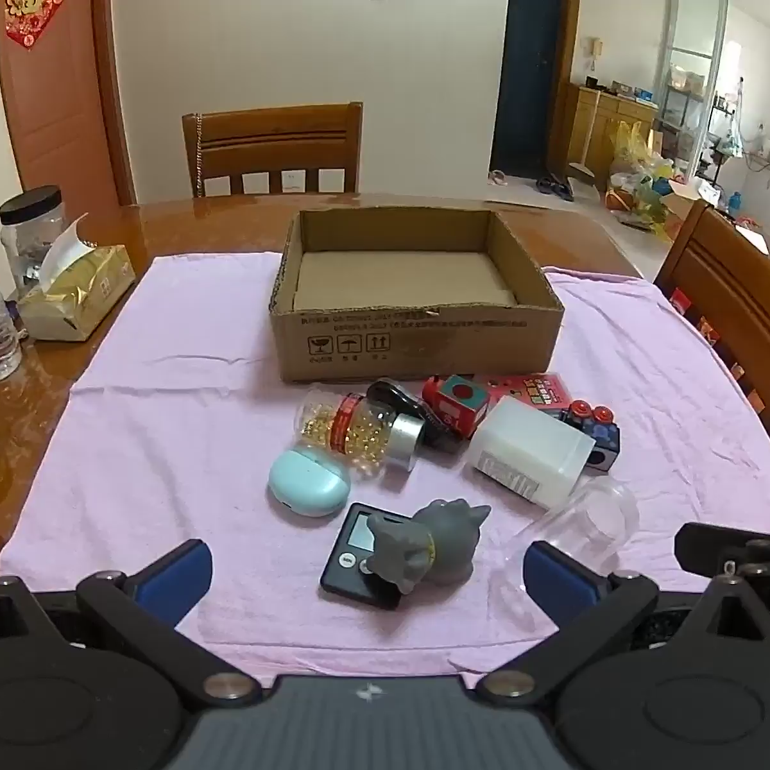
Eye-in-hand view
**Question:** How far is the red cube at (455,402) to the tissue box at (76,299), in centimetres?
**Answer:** 42 centimetres

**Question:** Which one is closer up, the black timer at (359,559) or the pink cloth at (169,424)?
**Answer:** The black timer

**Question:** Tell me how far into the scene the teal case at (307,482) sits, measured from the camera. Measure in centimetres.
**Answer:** 33 centimetres

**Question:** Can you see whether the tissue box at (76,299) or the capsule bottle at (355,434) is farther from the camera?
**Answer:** The tissue box

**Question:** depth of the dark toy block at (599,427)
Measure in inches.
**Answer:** 14 inches

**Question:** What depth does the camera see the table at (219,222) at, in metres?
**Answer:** 0.68 metres

